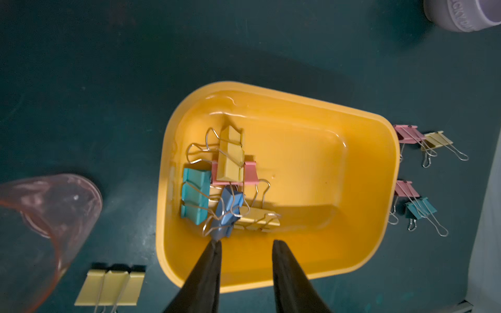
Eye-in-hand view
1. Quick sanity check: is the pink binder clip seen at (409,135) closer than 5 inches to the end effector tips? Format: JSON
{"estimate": false}
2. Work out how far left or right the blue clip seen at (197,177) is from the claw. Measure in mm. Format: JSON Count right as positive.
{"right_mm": -51}
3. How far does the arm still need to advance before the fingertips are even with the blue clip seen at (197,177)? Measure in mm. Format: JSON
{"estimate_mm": 85}
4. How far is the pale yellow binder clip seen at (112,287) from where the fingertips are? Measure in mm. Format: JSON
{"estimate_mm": 173}
